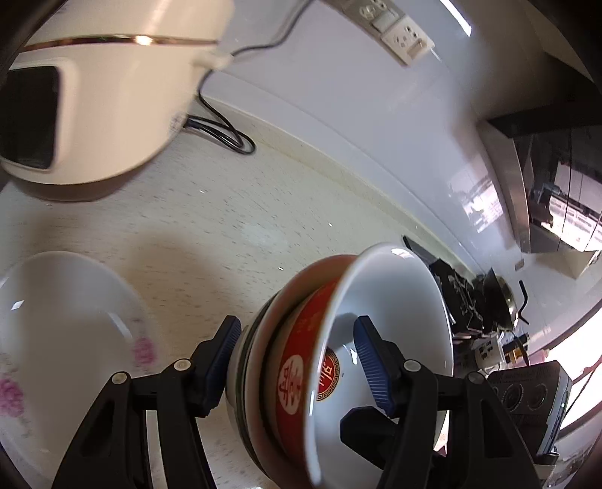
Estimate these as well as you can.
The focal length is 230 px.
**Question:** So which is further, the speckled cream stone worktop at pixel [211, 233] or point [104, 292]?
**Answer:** the speckled cream stone worktop at pixel [211, 233]

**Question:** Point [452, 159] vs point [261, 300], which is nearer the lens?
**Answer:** point [261, 300]

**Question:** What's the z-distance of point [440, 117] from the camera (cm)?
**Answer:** around 39.1 cm

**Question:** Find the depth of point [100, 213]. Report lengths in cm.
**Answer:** around 16.8 cm

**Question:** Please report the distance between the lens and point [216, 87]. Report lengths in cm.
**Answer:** around 32.6 cm

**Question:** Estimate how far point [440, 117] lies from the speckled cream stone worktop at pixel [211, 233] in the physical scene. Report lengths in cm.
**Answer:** around 54.5 cm

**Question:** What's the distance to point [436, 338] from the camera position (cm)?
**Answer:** around 13.6 cm

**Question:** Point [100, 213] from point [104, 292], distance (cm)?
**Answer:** around 9.0 cm

